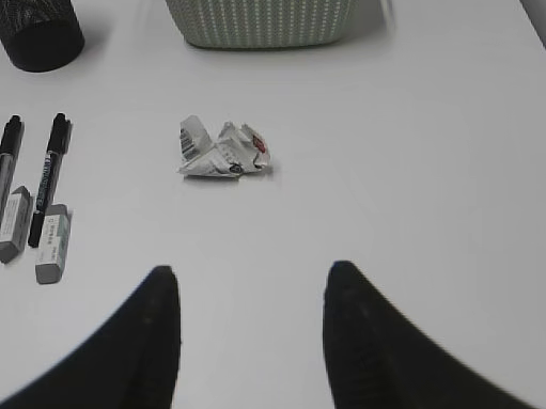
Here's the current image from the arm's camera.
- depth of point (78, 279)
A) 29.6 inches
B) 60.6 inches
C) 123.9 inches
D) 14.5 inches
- D) 14.5 inches
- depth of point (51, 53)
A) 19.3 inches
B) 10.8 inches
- A) 19.3 inches
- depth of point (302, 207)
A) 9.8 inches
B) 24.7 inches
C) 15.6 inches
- C) 15.6 inches
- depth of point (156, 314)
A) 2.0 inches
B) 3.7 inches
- B) 3.7 inches
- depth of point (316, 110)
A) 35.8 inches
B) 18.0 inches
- B) 18.0 inches
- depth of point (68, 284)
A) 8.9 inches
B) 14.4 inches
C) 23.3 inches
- B) 14.4 inches
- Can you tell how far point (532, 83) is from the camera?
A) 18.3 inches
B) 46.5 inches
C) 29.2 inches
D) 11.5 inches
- A) 18.3 inches
